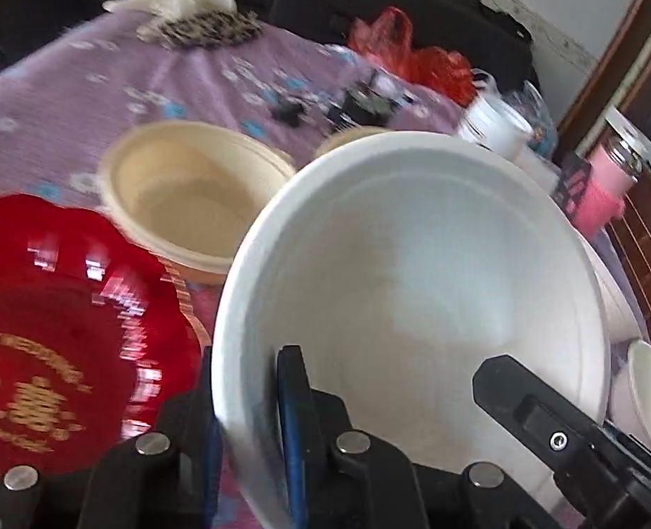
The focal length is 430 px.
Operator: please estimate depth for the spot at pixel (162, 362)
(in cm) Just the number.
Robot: 20.1
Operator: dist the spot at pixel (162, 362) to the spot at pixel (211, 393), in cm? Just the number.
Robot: 12.2
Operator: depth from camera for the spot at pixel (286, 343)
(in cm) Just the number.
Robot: 12.3
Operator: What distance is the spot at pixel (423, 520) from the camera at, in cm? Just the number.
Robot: 6.0
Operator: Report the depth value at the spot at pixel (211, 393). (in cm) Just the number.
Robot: 9.3
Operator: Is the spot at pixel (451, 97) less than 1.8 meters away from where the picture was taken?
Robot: yes
